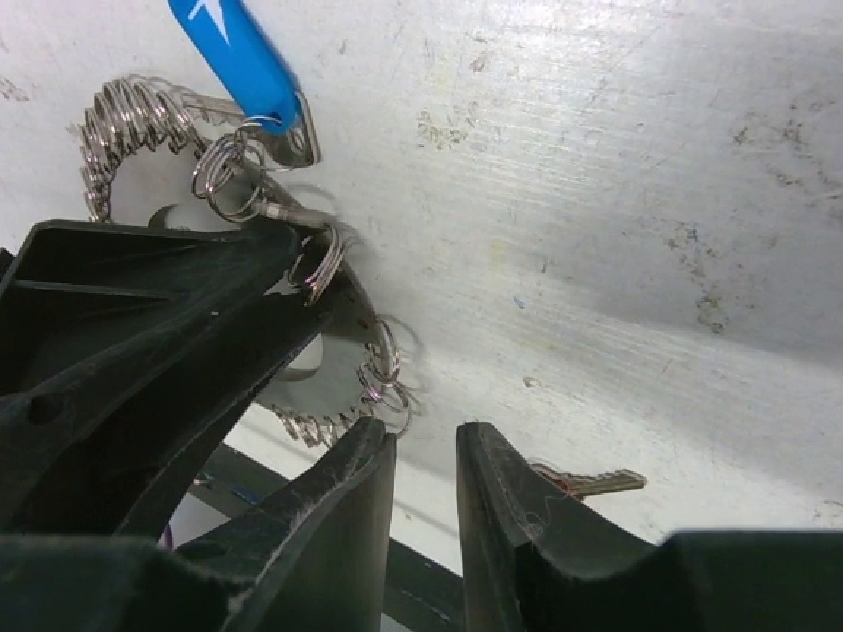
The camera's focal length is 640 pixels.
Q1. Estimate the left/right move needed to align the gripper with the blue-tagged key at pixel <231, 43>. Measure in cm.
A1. Something like 5.0 centimetres left.

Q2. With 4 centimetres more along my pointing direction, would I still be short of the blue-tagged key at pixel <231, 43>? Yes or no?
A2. yes

